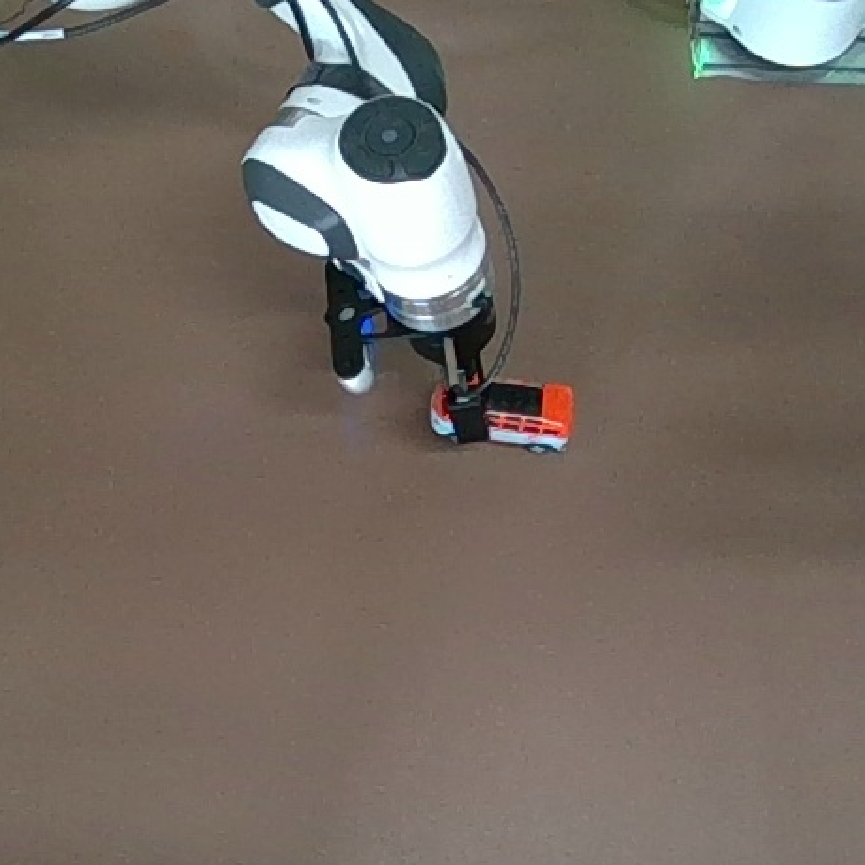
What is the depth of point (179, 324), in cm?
115.7
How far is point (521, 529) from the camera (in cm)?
109.2
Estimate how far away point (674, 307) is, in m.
1.161
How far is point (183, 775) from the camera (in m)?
1.025
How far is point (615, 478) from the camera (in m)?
1.108
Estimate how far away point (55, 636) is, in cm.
106.2
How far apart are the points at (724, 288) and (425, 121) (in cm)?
49.8
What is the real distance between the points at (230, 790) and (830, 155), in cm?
84.6
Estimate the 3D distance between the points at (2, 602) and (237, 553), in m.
0.210
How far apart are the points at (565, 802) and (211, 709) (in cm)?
30.4
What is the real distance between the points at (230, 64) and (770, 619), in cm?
73.6
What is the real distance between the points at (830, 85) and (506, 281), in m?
0.403
